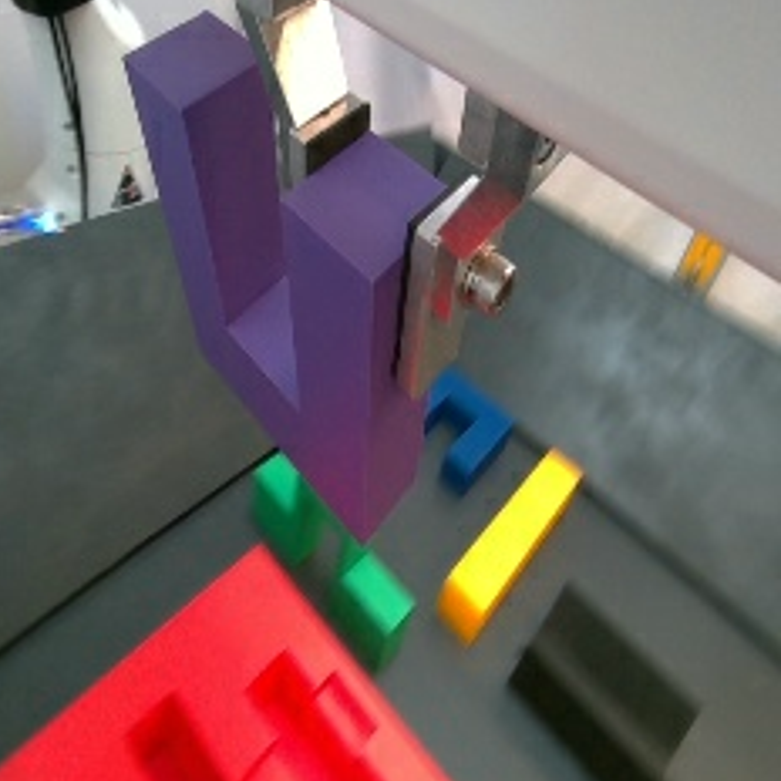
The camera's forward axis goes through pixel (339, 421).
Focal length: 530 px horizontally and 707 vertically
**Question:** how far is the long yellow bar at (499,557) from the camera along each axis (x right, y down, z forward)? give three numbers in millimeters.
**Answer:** 142, 90, 467

